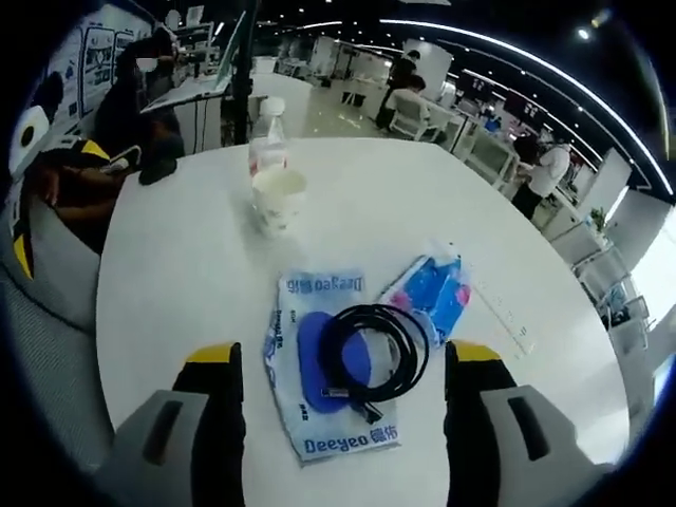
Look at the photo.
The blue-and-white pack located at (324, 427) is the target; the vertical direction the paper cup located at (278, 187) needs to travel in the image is down.
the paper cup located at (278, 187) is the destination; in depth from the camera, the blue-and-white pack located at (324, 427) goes farther
